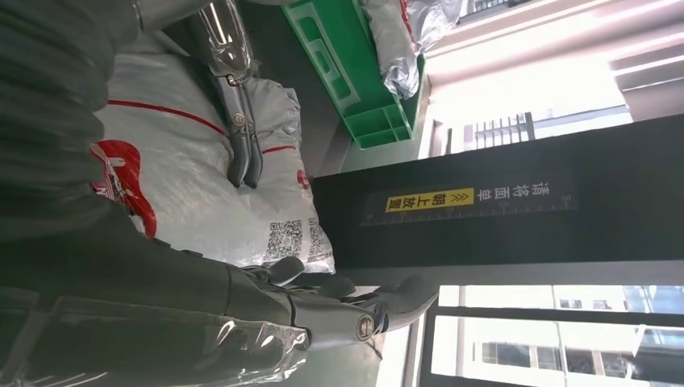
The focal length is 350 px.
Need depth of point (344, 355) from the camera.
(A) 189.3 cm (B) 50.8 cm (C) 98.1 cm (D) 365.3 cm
B

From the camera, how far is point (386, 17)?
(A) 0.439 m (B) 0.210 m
A

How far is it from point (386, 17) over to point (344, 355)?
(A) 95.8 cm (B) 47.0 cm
B

